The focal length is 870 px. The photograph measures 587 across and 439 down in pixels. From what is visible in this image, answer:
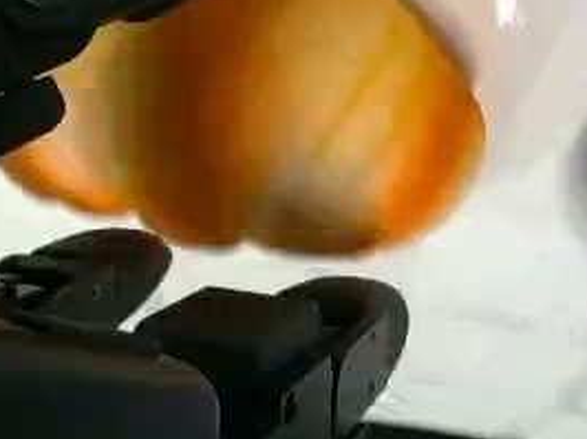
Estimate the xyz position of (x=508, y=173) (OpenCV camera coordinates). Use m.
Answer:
(0.052, -0.011, 0.214)

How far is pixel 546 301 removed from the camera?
11.15 inches

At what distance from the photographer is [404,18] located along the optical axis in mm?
154

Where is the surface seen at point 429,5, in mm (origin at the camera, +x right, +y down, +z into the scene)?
(25, -40, 163)

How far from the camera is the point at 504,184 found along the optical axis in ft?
0.72

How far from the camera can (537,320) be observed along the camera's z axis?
0.30 m

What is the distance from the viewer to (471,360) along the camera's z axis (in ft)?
1.17

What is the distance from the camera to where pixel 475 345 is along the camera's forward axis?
1.107ft

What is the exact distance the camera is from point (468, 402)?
1.363 ft

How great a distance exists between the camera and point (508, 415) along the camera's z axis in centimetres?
42.2

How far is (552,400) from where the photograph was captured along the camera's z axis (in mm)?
383

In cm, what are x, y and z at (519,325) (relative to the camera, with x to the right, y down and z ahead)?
(7.8, 3.6, 30.8)
